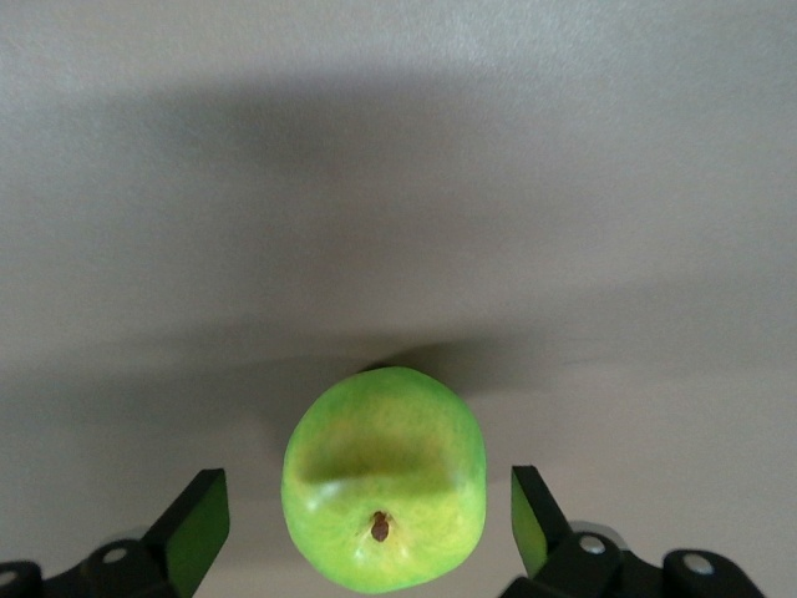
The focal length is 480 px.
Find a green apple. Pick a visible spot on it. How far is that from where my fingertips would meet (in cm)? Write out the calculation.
Where the fingertips would meet: at (369, 476), depth: about 16.4 cm
Green apple: at (386, 480), depth: about 16.2 cm
Ahead = object depth - fingertip depth = 16.2 - 16.4 = -0.2 cm
Right of the fingertips: about 0.6 cm
Down from the fingertips: about 0.1 cm
Distance = sqrt(ahead^2 + right^2 + down^2) = sqrt((-0.2)^2 + 0.6^2 + 0.1^2) = 0.6 cm
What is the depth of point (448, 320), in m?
0.205
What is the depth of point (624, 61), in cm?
16.2
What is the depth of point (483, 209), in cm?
18.5
